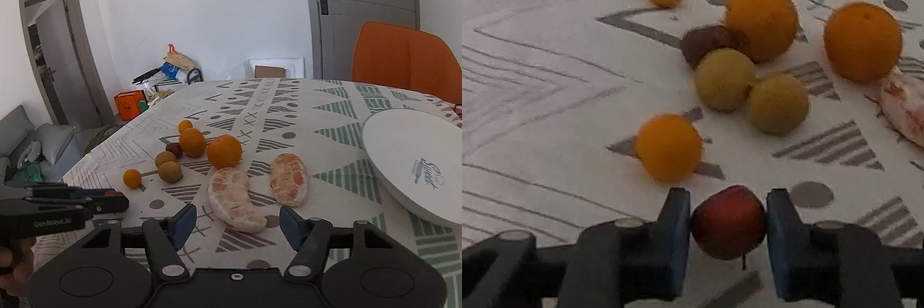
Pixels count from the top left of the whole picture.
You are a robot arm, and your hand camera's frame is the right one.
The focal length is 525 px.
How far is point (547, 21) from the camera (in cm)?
26.3
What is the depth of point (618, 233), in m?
0.099
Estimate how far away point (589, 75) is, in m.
0.235
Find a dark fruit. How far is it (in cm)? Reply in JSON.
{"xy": [703, 43], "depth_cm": 24.6}
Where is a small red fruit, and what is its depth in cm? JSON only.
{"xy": [727, 220], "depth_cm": 13.4}
